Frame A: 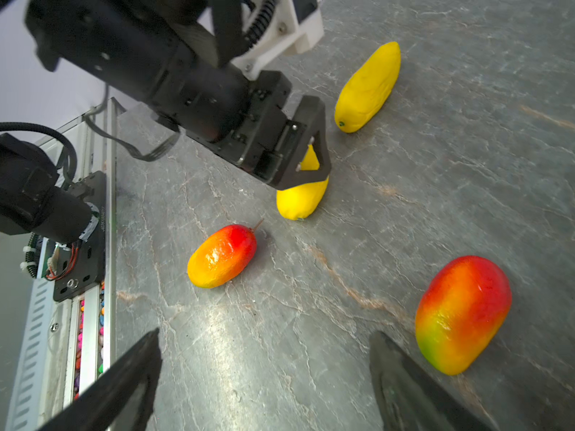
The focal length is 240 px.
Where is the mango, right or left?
right
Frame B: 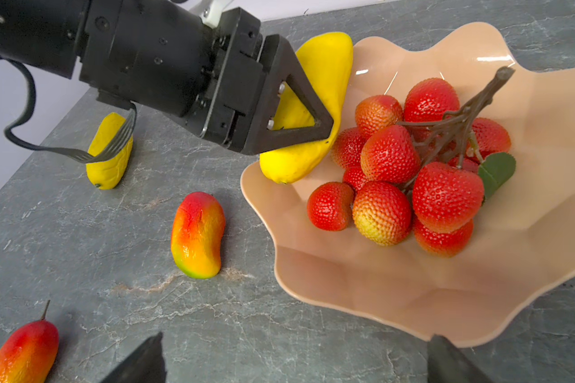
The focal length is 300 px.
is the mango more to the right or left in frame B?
left
